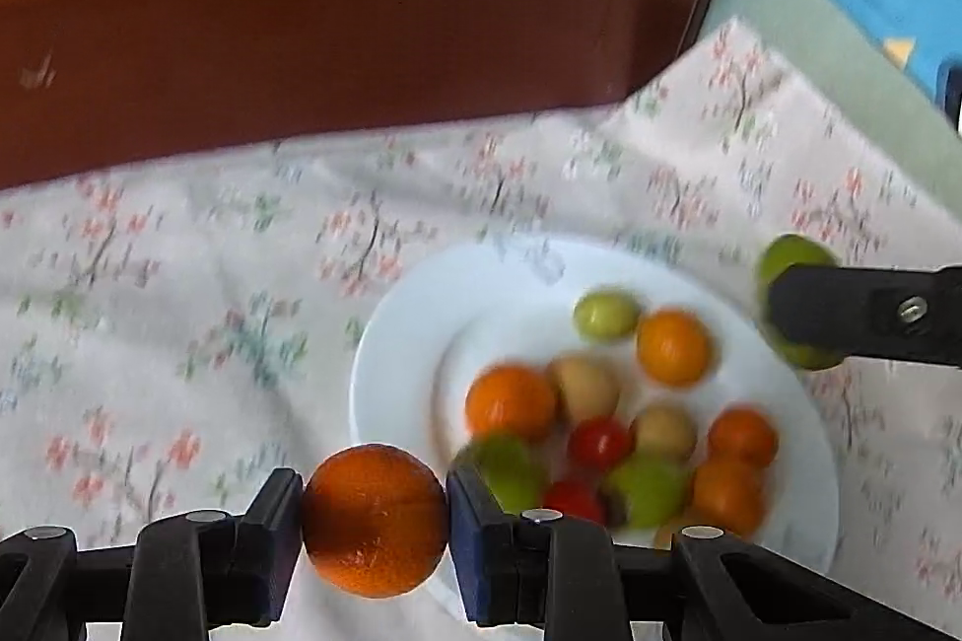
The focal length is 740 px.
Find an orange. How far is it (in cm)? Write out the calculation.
Pixel: (377, 520)
Edge pixels: (375, 445), (375, 599)
Size in the image = 599 − 445 = 154 px
Real size ≈ 3.1 cm
Distance from the camera = focal length × real size ÷ size in the image = 740 × 3.1 ÷ 154 = 14.9 cm
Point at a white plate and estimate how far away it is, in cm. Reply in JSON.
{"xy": [399, 337], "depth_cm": 27.7}
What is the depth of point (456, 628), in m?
0.214
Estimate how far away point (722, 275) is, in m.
0.351
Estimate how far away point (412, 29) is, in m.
0.333
